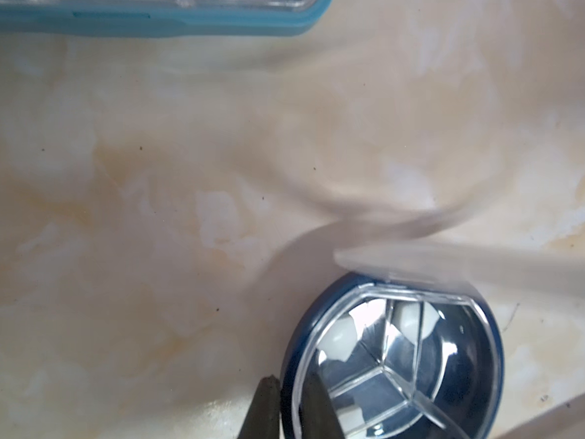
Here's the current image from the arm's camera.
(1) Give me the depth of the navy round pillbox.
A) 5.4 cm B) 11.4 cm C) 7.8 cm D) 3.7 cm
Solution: B
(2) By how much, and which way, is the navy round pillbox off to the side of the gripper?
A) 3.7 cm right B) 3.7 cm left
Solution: A
